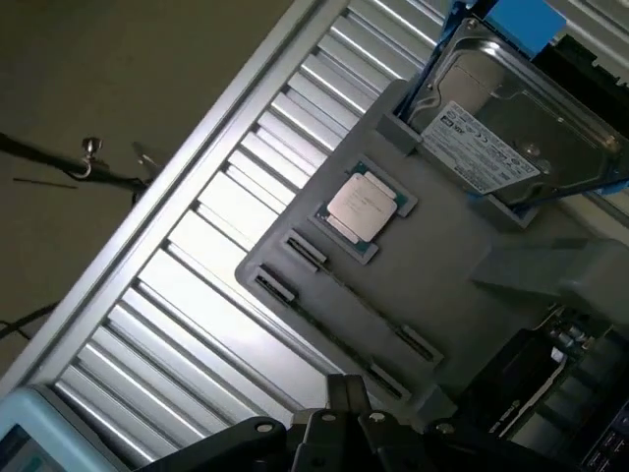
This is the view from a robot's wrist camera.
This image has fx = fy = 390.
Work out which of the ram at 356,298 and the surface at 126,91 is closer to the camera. the ram at 356,298
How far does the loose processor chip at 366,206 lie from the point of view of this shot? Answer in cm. 28.9 centimeters
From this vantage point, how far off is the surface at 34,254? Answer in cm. 123.0 centimeters
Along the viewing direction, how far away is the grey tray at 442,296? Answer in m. 0.299 meters
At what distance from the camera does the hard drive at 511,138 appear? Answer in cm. 19.7 centimeters
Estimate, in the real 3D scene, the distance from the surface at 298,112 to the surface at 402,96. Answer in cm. 8.8 centimeters
